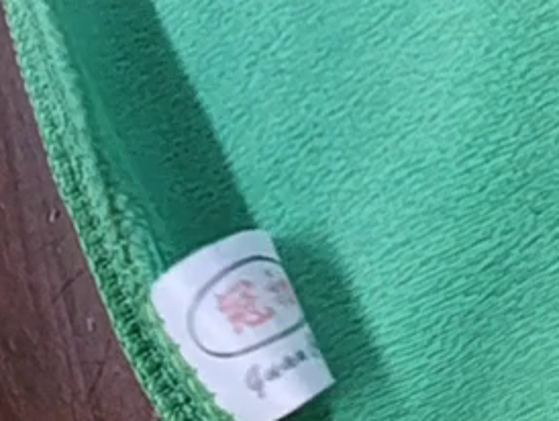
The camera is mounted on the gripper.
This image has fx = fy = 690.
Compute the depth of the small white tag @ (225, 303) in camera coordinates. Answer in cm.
10.0 centimeters.
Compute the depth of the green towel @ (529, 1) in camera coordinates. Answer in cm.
9.9 centimeters.
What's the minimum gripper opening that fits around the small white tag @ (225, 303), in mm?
Somewhere near 19 millimeters.
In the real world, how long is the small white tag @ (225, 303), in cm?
Around 2.7 centimeters, longest side.
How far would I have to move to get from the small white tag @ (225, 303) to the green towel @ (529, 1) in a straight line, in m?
roughly 0.064 meters
